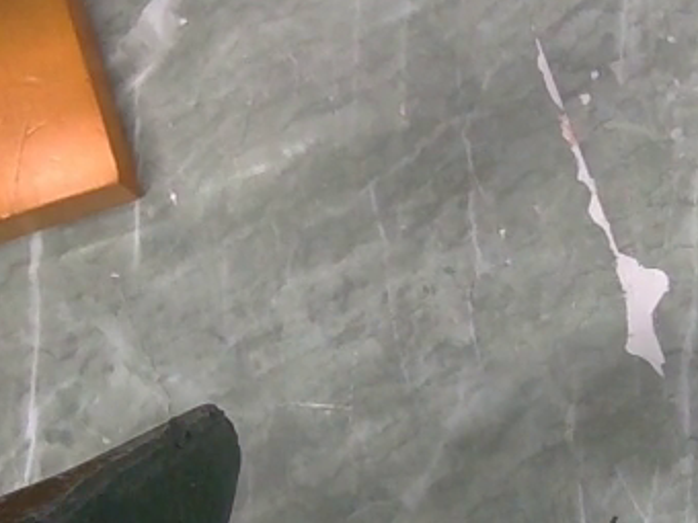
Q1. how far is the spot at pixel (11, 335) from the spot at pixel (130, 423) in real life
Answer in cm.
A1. ~4.5 cm.

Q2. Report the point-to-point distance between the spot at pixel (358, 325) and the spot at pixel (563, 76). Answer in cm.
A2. ~10.3 cm.

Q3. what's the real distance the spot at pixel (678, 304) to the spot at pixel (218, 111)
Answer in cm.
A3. ~15.6 cm.

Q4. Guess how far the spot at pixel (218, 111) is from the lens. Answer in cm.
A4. ~29.4 cm.

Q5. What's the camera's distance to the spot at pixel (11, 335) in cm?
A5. ~28.8 cm.

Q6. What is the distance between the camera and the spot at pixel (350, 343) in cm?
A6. ~27.5 cm.

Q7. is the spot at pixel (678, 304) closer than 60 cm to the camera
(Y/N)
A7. Y.

